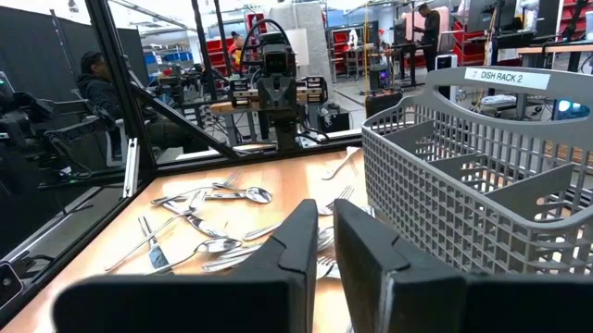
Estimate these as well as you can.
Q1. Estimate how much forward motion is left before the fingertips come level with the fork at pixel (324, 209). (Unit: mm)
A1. 311 millimeters

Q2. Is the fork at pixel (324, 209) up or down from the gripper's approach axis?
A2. down

